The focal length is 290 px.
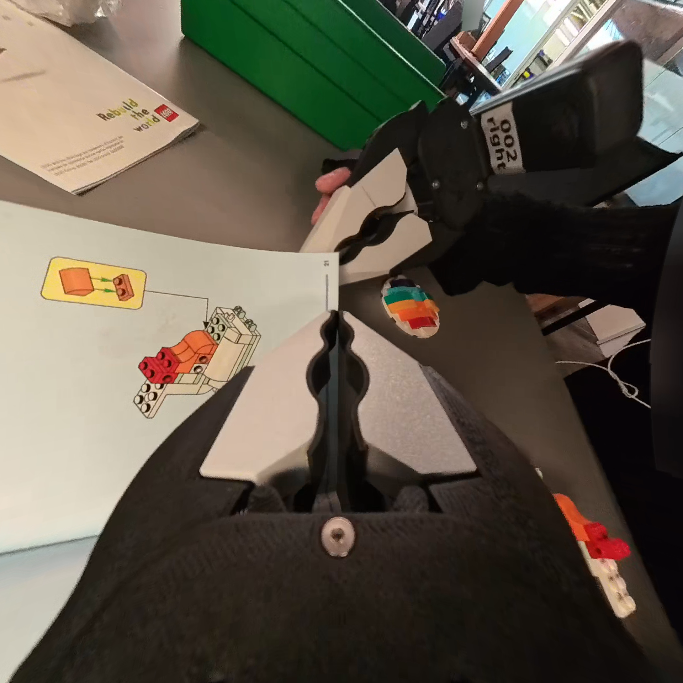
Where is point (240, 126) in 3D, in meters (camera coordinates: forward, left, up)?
(0.265, 0.093, 0.198)

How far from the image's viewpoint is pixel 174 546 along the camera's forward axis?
0.051 m

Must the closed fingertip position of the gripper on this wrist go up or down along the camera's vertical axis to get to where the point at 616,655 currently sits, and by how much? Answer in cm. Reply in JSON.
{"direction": "down", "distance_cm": 6.0}

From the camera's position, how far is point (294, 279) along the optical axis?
0.547ft

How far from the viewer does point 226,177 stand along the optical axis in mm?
221

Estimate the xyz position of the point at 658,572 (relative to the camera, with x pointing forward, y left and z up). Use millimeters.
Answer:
(252, -278, -202)

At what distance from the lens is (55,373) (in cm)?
11.2

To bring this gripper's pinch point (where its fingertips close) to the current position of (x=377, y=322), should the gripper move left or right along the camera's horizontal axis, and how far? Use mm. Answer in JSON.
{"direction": "right", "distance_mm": 28}

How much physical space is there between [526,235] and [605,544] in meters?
0.258

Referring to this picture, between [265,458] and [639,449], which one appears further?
[639,449]

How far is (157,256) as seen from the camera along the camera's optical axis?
0.158 metres

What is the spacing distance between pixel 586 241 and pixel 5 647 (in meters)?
0.431

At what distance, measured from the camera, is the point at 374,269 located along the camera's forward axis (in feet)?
0.603

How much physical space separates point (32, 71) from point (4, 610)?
277mm

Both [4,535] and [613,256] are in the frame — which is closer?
[4,535]

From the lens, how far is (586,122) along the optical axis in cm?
12.9

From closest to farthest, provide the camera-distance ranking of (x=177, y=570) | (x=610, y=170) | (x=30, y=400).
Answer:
(x=177, y=570) → (x=30, y=400) → (x=610, y=170)

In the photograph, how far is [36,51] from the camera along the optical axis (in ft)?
0.604

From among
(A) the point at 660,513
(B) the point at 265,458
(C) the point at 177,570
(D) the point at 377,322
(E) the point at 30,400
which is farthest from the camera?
(A) the point at 660,513

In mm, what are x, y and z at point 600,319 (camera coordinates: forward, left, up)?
(3243, -2933, 244)

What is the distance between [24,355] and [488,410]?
0.287 m

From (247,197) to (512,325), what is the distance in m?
0.325

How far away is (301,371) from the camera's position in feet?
0.307

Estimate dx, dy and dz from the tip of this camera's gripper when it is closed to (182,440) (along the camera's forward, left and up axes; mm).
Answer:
(-81, 40, -40)

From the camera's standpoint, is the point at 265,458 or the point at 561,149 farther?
the point at 561,149

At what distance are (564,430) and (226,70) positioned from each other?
0.514 metres

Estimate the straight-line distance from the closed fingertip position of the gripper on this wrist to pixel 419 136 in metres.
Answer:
0.122
